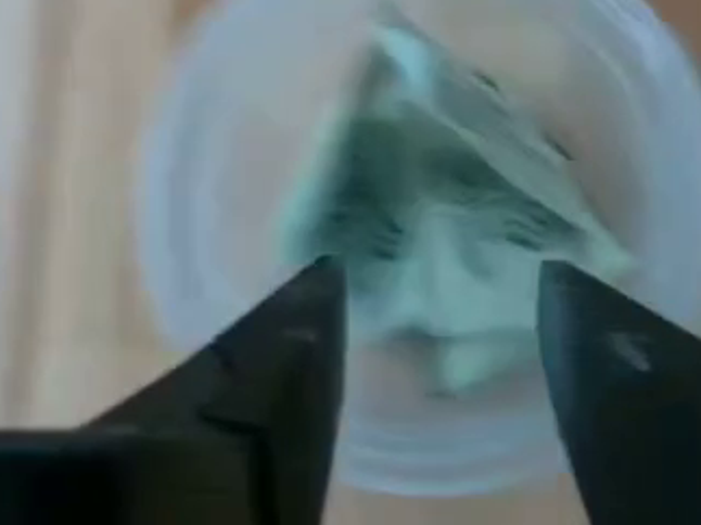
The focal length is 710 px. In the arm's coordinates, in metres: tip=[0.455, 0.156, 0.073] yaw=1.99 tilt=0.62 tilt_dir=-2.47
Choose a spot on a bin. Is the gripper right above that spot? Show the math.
Bin: at (211, 61)
Spot straight below the gripper: (472, 314)
Error right in the image: about -0.071 m
Error up in the image: about 0.071 m
Image right, in the arm's axes = (cos(yaw), sin(yaw)) = (cos(1.99), sin(1.99)) = (-0.407, 0.913)
Image up, in the arm's axes = (-sin(yaw), cos(yaw)) = (-0.913, -0.407)
Move = error right * image right + error up * image up = -0.071 * (-0.407, 0.913) + 0.071 * (-0.913, -0.407) = (-0.036, -0.094) m
Target = tip + move = (0.455, 0.156) + (-0.036, -0.094) = (0.419, 0.062) m
Distance to move = sqrt((-0.036)^2 + (-0.094)^2) = 0.101 m
Lined up (within 0.02 m)? 0.101 >= 0.02, so no
